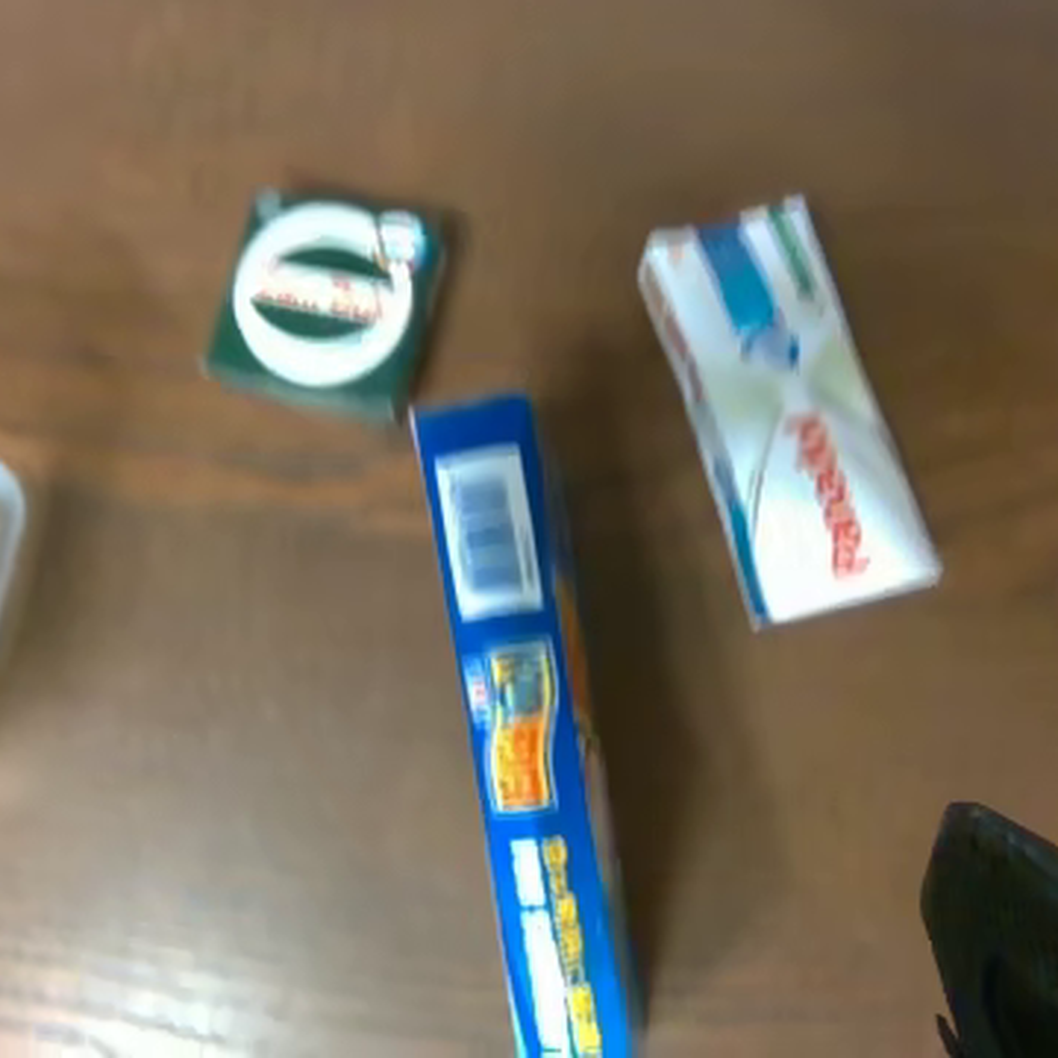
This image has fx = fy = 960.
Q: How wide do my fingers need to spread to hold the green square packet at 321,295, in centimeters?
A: 6.4 cm
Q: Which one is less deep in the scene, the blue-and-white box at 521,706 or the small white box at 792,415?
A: the blue-and-white box
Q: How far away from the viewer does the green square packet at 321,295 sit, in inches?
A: 11.9 in
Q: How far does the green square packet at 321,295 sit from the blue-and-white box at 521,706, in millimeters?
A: 161 mm
